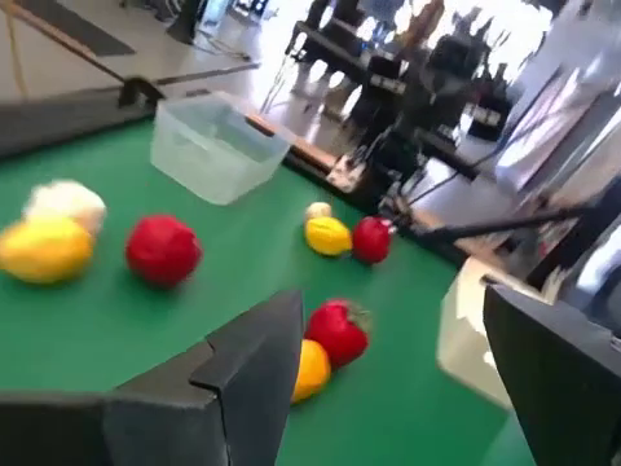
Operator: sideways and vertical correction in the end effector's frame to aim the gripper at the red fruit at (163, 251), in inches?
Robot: Go 7.2 inches left and 3.3 inches down.
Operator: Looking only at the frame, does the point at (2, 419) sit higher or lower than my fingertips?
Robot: In the frame, the point at (2, 419) appears lower than the fingertips.
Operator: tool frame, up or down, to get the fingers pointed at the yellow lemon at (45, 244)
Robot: The gripper should go down.
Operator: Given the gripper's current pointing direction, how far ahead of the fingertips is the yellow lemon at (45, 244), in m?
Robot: Looks like 0.213 meters.
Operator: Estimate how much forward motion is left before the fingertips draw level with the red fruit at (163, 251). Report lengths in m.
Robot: It's 0.253 meters.
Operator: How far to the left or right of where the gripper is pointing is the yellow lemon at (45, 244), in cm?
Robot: 25.9 centimeters left, more or less.
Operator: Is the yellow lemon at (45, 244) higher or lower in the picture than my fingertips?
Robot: In the picture, the yellow lemon at (45, 244) appears higher than the fingertips.
